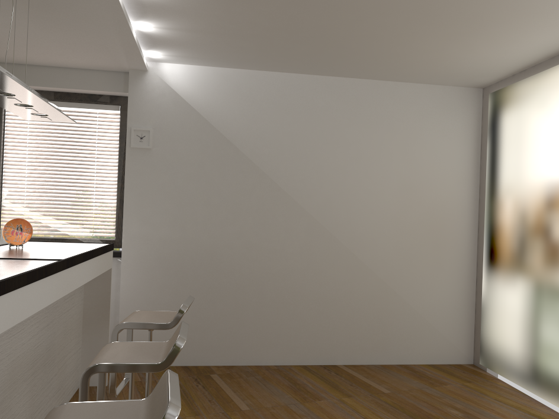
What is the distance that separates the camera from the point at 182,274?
481 cm

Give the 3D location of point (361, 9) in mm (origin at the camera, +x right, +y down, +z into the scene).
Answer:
(527, -1288, 3369)

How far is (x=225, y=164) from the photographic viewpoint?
16.0 feet

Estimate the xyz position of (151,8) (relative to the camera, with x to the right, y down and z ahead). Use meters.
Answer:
(-0.85, -1.34, 3.51)

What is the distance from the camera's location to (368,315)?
505cm

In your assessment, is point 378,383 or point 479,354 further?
point 479,354

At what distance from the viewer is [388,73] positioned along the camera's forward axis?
4.83 metres

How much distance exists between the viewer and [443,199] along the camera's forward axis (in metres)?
5.16

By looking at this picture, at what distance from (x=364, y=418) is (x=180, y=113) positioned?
3007 mm

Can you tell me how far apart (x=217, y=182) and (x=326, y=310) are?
5.21ft

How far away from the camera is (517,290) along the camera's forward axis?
4.48m

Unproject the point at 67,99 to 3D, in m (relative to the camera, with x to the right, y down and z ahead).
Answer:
(-1.97, -1.03, 4.93)

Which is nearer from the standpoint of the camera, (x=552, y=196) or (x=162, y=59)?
(x=552, y=196)

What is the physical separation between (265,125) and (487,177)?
7.18ft

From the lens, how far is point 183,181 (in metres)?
4.81

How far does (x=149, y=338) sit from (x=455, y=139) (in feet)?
11.5

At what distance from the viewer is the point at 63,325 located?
3600 mm

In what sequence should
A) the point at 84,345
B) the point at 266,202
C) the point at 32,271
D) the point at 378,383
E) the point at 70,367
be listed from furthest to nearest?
the point at 266,202
the point at 378,383
the point at 84,345
the point at 70,367
the point at 32,271

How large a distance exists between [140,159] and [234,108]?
971mm

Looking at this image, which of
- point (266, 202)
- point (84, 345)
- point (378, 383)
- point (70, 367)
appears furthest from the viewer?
point (266, 202)

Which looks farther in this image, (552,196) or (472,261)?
(472,261)

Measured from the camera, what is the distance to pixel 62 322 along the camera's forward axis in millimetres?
3565

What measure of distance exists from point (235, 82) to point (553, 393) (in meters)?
3.70
